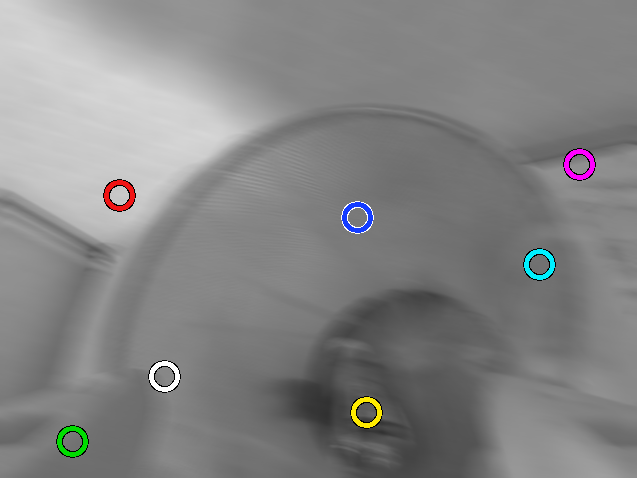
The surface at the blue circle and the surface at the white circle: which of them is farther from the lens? The surface at the blue circle
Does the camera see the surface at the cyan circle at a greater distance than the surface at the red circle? Nope
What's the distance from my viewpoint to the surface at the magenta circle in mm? ~472 mm
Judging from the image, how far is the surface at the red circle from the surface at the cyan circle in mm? ~664 mm
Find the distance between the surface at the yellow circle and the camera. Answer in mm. ~378 mm
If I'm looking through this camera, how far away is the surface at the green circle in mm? ~64 mm
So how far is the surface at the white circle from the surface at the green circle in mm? ~219 mm
